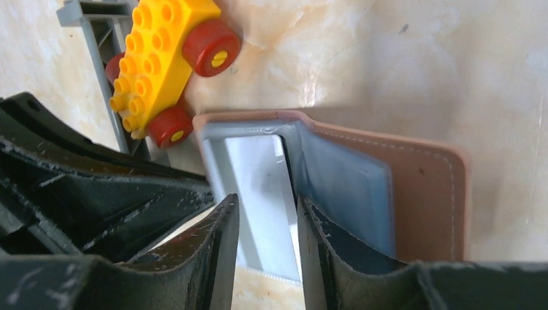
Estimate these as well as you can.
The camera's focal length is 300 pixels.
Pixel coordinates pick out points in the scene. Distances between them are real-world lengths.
distance between point x=390, y=235 and point x=225, y=206: 71 mm
more distant of point x=170, y=197 / point x=390, y=235: point x=170, y=197
point x=459, y=141 distance from point x=15, y=75: 473 mm
deeper object, point x=15, y=75 vs point x=459, y=141: point x=15, y=75
